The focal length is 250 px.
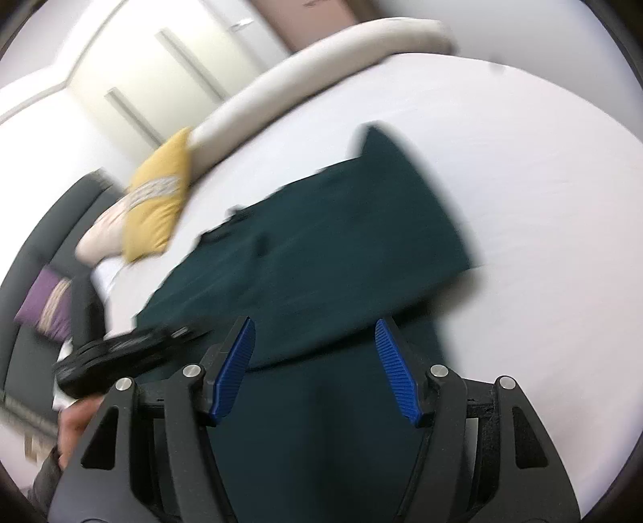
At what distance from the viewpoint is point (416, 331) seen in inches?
5.89

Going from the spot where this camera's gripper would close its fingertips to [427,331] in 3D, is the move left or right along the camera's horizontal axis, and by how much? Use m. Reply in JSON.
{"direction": "right", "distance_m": 0.072}

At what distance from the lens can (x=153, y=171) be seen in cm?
73.8

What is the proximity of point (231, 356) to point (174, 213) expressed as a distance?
79.4cm

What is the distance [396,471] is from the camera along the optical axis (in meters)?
0.09

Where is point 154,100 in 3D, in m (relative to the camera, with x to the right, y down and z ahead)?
(-1.596, -1.610, 1.655)

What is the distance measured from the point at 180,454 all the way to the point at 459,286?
0.18 metres

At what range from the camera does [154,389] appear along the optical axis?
0.06 metres

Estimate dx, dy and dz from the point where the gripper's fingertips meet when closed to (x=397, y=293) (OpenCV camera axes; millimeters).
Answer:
(54, -17, 33)

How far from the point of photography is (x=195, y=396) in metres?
0.06

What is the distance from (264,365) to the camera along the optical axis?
0.18 metres

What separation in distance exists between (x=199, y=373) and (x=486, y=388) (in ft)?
0.33

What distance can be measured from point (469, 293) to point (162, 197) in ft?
2.91

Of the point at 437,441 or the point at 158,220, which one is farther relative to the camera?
the point at 158,220

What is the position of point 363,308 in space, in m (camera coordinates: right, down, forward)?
(0.032, 0.030, 0.166)

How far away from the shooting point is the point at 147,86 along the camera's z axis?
1506mm

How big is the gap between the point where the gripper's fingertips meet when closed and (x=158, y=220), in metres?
0.81

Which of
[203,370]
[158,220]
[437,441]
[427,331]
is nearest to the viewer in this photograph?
[437,441]

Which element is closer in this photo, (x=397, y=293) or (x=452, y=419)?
(x=452, y=419)

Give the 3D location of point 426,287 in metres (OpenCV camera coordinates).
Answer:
(0.073, 0.015, 0.153)

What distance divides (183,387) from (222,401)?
0.52 inches

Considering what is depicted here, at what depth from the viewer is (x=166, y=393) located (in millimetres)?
59

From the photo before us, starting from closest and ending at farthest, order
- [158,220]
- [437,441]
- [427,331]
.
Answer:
1. [437,441]
2. [427,331]
3. [158,220]

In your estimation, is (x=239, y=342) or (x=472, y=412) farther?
(x=239, y=342)

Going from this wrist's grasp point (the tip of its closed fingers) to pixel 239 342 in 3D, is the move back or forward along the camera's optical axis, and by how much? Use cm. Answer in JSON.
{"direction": "back", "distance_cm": 3.7}

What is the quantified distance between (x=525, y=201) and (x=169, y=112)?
108.76 inches

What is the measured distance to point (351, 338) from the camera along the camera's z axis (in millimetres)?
163
